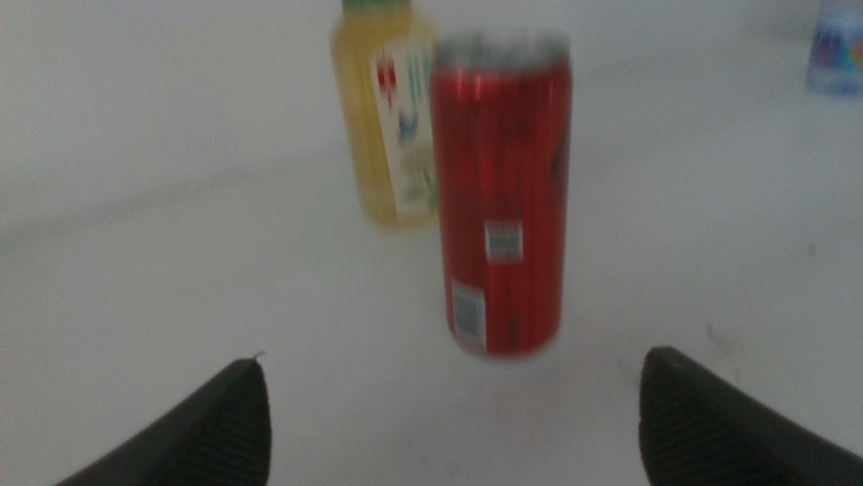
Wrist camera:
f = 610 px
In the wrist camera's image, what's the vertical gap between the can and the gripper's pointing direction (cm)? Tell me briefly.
Around 1.9 centimetres up, I think.
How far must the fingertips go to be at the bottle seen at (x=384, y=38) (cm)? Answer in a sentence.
I estimate 27.8 centimetres.
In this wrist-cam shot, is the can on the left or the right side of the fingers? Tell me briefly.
Confirmed: right.
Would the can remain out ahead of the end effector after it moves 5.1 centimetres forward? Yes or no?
yes
